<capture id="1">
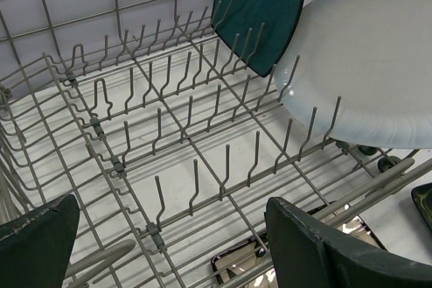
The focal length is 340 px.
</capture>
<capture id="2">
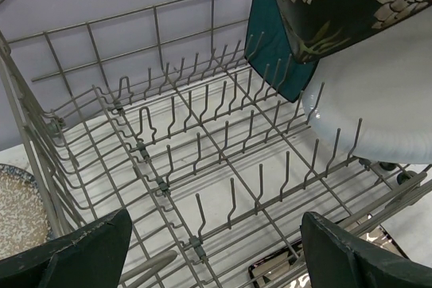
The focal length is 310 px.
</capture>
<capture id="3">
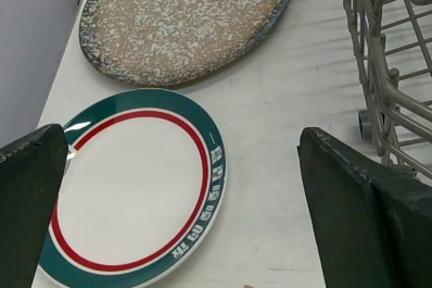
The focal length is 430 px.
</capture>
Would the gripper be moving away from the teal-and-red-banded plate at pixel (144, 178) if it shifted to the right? Yes.
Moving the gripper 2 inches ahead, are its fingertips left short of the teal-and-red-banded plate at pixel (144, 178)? Yes.
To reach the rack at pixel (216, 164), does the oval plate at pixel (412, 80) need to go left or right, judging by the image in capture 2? left
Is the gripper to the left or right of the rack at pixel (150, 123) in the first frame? right
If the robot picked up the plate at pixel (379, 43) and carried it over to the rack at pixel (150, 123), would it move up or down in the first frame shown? down
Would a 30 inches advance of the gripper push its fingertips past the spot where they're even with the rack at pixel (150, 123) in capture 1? Yes.
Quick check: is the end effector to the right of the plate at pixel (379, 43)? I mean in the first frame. No.
